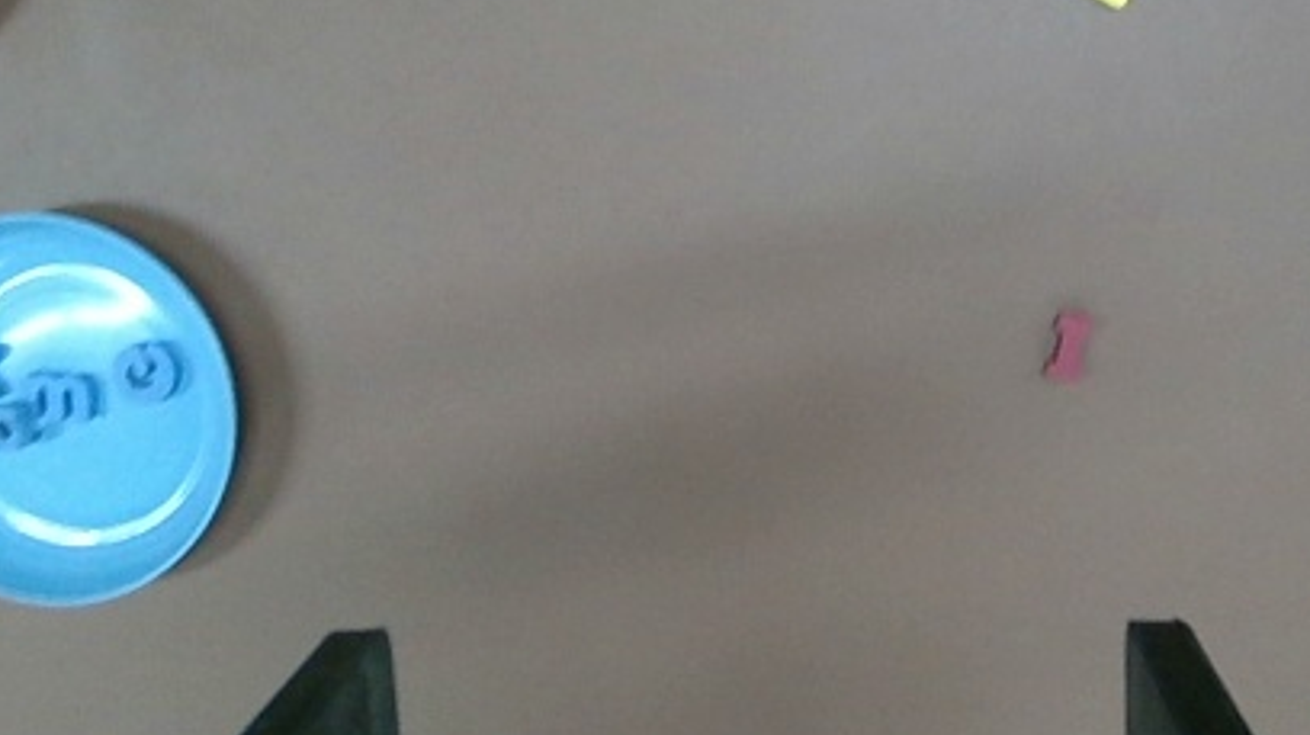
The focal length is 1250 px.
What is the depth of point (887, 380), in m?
0.604
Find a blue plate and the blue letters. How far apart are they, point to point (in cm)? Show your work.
Blue plate: at (149, 524), depth ≈ 62.7 cm
Blue letters: at (52, 389), depth ≈ 62.7 cm
Offset in the image plane ≈ 8.4 cm
Depth offset = 62.7 − 62.7 = 0.0 cm
Straight-line distance = √(offset in the image plane² + depth offset²) = √(8.4² + 0.0²) = 8.4 cm
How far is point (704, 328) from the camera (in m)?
0.608
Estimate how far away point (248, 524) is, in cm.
63.5
